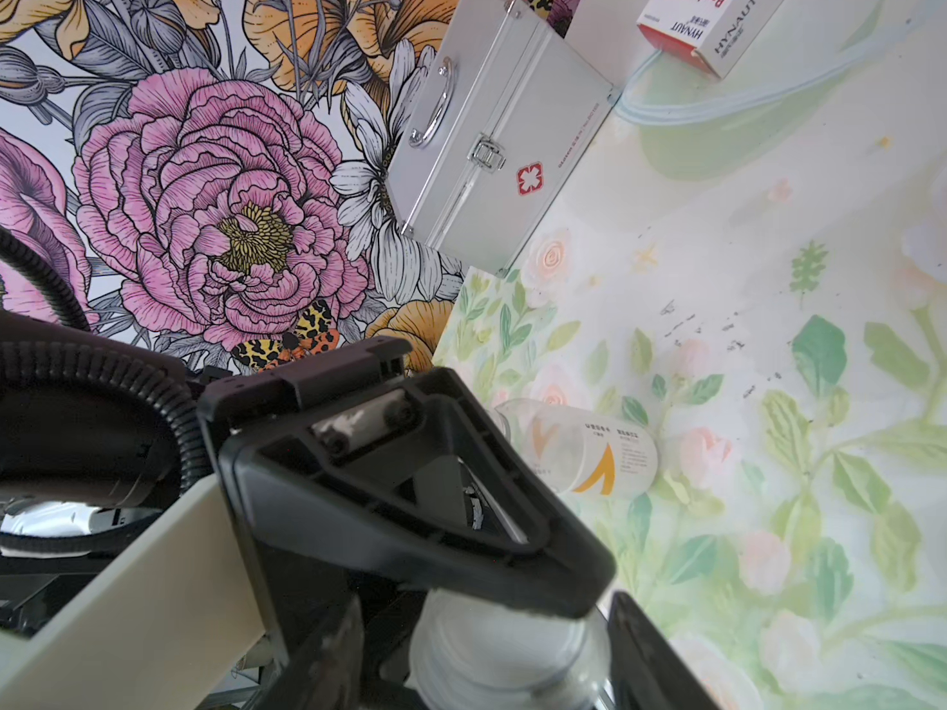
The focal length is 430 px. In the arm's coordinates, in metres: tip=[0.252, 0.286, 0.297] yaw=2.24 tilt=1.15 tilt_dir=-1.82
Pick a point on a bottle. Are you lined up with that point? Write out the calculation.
Bottle: pixel (586, 452)
Spot straight below the gripper: (878, 566)
Gap right in the image ≈ -0.128 m
Gap up in the image ≈ 0.068 m
Image right, in the arm's axes = (cos(yaw), sin(yaw)) = (cos(2.24), sin(2.24)) = (-0.620, 0.784)
Image up, in the arm's axes = (-sin(yaw), cos(yaw)) = (-0.784, -0.620)
Move = gap right · image right + gap up · image up = -0.128 · (-0.620, 0.784) + 0.068 · (-0.784, -0.620) = (0.026, -0.143) m
New position = tip + move = (0.252, 0.286) + (0.026, -0.143) = (0.278, 0.143) m
Length of the move = √(0.026² + (-0.143)²) = 0.145 m
Lined up (within 0.02 m)? 0.145 ≥ 0.02, so no
